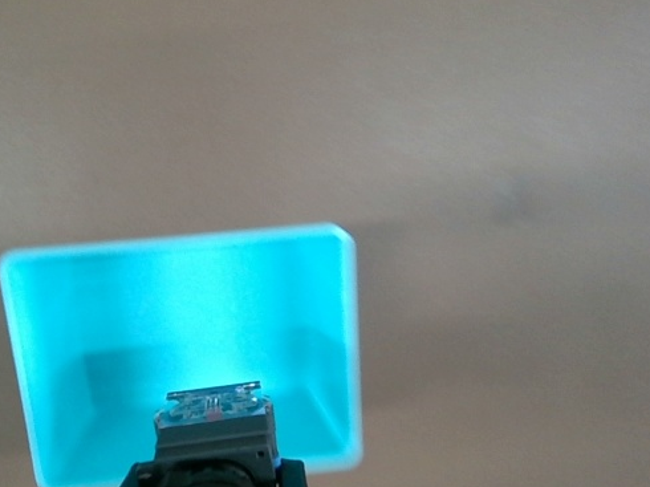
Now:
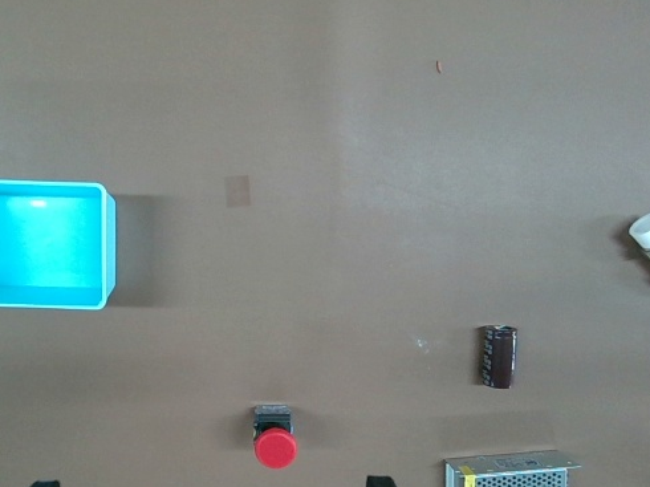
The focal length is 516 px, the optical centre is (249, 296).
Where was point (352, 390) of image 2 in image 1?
out of view
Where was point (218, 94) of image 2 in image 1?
[485, 35]
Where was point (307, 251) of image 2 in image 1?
[634, 296]
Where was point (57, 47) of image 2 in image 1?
out of view
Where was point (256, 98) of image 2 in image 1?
[554, 35]
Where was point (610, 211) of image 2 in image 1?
out of view
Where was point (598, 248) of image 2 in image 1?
out of view
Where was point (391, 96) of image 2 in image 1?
out of view
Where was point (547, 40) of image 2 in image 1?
out of view
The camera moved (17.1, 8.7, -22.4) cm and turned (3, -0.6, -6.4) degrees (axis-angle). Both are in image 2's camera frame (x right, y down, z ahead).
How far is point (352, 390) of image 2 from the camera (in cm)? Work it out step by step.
Match in image 1: out of view, so can't triangulate
Estimated depth ≈ 54.6 cm
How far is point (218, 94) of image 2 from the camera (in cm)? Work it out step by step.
Match in image 1: (485, 35)
Lens distortion: small
Without the rotation = (485, 35) rotated by (-3, 0.6, 6.4) degrees = (512, 94)
Parallax in x = 512 − 218 = 294 px
Pixels from centre = 512 − 249 = 263 px
Depth = (focal length × move right − pixels from centre × move ahead) ÷ parallax = (516 × 17.1 − 263 × (-22.4)) ÷ 294 = (8823.6 − (-5891.2)) ÷ 294 = 14714.8 ÷ 294 = 50.1 cm
